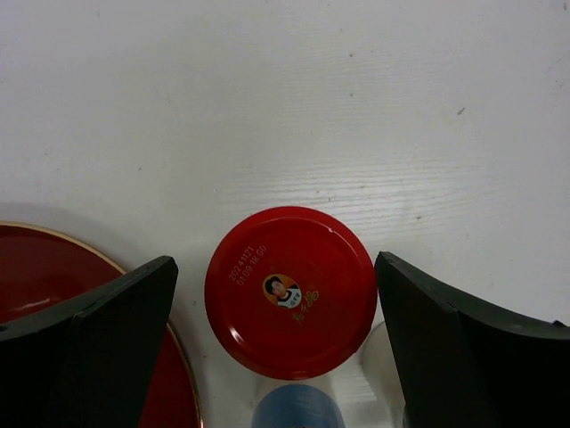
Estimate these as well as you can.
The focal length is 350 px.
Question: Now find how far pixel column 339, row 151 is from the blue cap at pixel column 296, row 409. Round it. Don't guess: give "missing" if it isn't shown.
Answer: 18 cm

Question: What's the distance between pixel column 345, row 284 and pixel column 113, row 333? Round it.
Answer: 8 cm

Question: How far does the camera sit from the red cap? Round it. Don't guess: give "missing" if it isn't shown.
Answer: 13 cm

